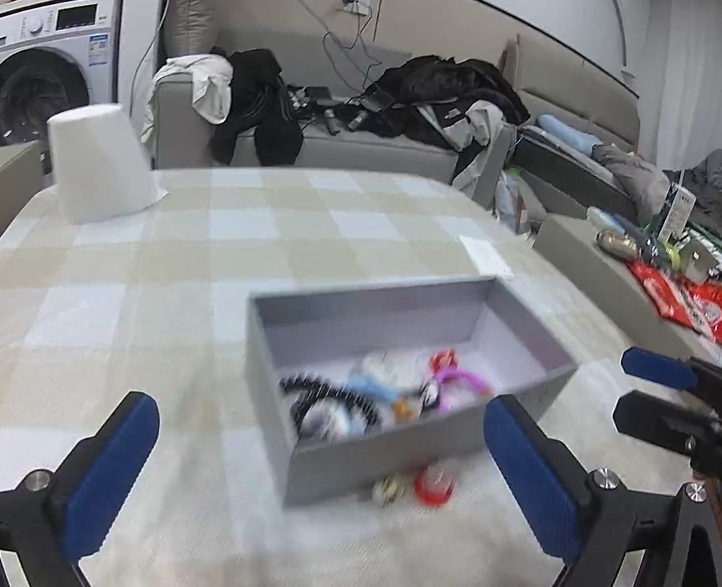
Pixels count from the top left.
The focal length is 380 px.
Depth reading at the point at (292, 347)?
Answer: Roughly 9.2 inches
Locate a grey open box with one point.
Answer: (381, 303)
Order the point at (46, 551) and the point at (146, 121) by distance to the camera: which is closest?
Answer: The point at (46, 551)
